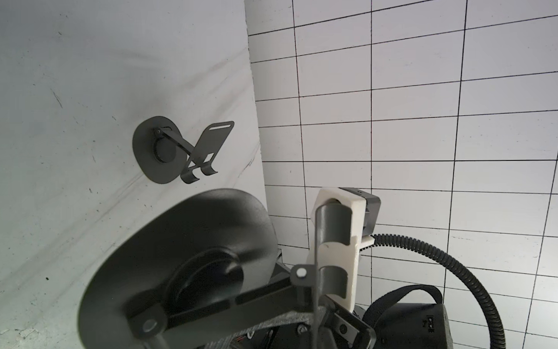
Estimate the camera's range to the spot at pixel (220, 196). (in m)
0.114
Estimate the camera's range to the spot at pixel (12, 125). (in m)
0.247
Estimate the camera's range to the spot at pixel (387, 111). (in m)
0.531
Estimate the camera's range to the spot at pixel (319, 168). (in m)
0.619
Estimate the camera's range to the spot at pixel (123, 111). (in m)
0.338
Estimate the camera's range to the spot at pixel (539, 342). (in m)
0.488
